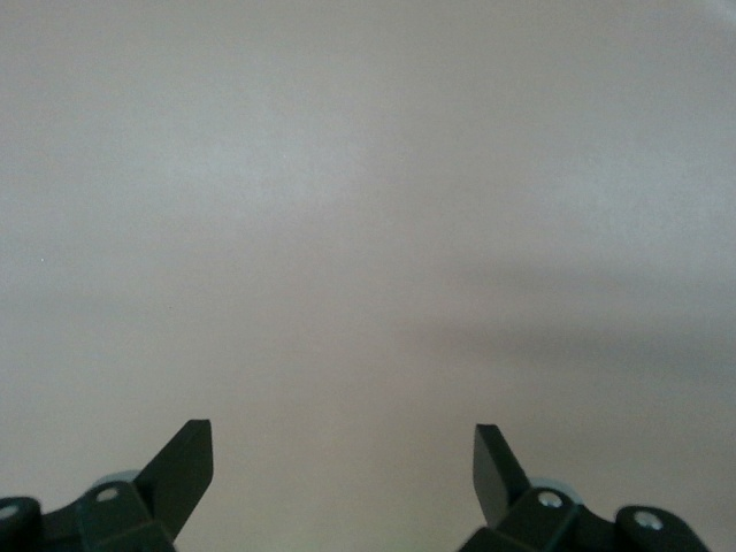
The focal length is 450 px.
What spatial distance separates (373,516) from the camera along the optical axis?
0.669 meters

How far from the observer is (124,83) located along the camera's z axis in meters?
0.596

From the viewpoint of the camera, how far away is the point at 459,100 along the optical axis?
579 millimetres

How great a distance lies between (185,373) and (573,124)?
63.8 centimetres

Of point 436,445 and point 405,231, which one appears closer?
point 405,231

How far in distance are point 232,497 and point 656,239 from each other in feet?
2.339

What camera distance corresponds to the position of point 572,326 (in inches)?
24.19

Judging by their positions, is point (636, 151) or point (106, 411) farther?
point (106, 411)

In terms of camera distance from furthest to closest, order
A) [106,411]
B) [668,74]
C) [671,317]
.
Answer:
[106,411]
[671,317]
[668,74]

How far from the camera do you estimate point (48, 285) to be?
64.2 cm

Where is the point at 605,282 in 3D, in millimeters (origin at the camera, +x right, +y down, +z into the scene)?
(319, 2, 604)

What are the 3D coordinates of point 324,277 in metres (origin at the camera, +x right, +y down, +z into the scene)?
(-0.065, -0.004, 0.621)

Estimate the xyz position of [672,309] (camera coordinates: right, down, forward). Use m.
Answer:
(0.411, 0.040, 0.605)

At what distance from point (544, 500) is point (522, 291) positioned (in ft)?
1.751

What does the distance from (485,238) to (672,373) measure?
324mm

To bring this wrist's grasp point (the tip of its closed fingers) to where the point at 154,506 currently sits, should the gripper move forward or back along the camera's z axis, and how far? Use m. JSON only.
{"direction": "back", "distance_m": 0.050}

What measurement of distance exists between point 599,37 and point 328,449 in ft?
2.190

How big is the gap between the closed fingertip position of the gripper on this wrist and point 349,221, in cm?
46.7

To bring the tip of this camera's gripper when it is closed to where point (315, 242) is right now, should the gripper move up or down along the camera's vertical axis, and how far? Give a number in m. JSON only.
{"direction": "up", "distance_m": 0.116}

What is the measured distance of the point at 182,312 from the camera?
0.638 m

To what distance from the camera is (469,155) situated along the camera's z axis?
0.589 meters

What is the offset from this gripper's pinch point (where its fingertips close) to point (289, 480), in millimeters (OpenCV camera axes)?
(-114, 238, 503)

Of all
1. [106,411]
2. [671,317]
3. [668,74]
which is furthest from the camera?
[106,411]

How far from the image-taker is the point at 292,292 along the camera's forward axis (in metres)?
0.626

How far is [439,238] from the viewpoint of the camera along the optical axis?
60.6cm

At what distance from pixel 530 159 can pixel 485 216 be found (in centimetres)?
9.4
